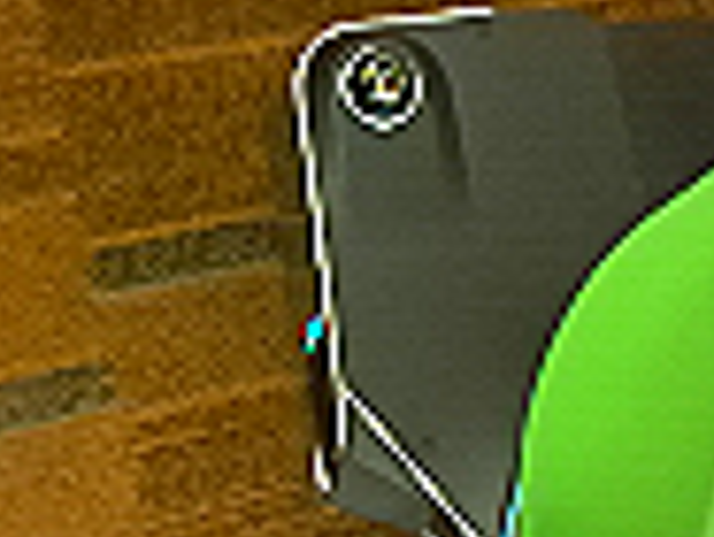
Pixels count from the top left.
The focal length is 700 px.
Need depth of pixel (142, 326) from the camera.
~0.723 m
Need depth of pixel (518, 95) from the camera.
~0.470 m
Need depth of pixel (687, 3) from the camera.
~0.828 m
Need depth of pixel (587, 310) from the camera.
~0.134 m
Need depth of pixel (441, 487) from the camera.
~0.421 m
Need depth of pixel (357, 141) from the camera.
~0.459 m
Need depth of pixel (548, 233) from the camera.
~0.448 m
